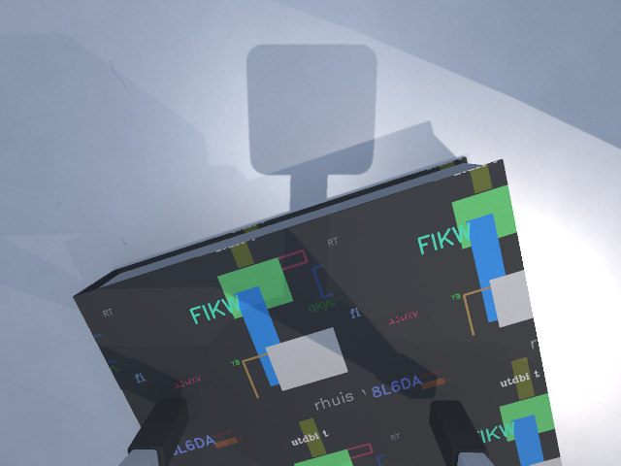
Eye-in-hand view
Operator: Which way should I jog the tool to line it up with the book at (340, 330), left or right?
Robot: Right
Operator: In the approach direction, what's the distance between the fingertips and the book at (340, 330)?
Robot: Approx. 8mm
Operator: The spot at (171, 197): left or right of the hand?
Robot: Left
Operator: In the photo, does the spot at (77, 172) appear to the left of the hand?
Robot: Yep
